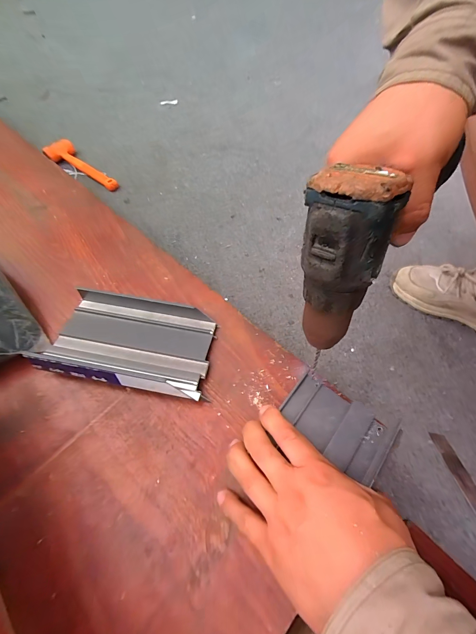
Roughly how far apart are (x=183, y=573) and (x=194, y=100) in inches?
51.96

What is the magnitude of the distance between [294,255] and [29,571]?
62.3 cm

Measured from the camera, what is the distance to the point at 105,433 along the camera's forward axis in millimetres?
300

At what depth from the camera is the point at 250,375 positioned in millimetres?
332

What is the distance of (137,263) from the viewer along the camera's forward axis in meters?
0.422

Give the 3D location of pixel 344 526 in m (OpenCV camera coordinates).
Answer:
(0.069, 0.136, 0.185)

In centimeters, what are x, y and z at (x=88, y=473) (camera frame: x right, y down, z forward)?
(-14.6, 15.3, 28.0)

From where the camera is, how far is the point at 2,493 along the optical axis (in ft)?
0.885

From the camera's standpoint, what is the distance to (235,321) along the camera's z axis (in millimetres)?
369

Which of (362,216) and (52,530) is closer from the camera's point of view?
(362,216)

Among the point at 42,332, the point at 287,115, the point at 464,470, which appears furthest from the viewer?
the point at 287,115

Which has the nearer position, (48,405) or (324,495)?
(324,495)

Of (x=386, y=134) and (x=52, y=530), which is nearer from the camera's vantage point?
(x=386, y=134)

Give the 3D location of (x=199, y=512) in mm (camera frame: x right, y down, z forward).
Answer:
(-36, 179, 262)

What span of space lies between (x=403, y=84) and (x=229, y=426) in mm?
315

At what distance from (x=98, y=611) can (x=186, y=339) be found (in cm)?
24.4

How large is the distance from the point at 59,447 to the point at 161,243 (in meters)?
0.483

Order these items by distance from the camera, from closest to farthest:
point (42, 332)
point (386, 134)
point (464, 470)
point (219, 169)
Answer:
point (386, 134), point (42, 332), point (464, 470), point (219, 169)

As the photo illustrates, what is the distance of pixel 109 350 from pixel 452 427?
1.729ft

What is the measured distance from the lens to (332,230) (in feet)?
0.581

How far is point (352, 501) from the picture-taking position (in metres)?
0.199

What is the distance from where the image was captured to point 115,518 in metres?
0.261

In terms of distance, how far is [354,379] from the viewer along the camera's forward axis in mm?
497
